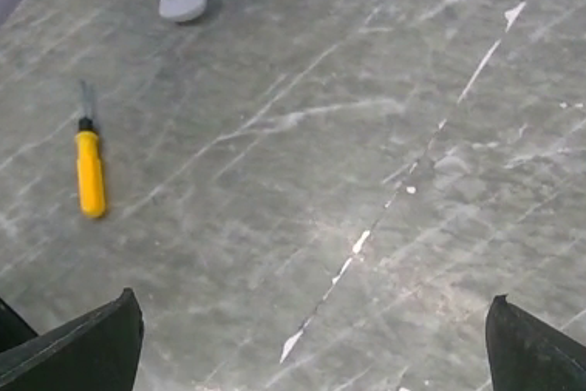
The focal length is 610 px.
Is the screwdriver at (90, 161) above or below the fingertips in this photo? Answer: above
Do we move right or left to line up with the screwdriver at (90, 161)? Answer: left
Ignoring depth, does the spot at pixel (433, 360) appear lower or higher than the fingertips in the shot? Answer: lower
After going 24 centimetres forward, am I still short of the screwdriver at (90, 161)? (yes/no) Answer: yes
